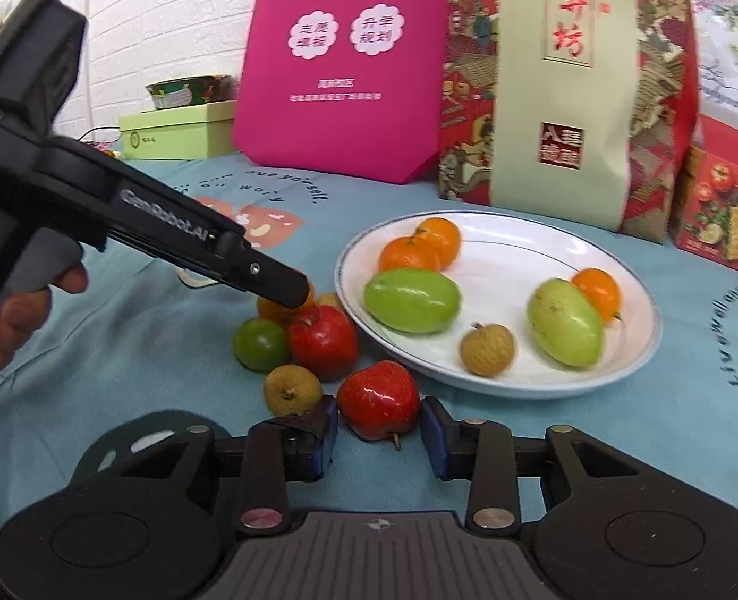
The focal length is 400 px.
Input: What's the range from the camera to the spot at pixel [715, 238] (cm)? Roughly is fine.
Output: 29
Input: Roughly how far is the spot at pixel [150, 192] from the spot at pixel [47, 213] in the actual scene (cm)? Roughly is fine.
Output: 4
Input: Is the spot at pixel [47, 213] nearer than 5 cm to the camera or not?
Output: no
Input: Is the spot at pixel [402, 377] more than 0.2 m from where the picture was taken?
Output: no
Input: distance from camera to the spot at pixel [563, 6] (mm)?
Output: 254
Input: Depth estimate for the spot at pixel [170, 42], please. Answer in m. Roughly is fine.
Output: 0.67
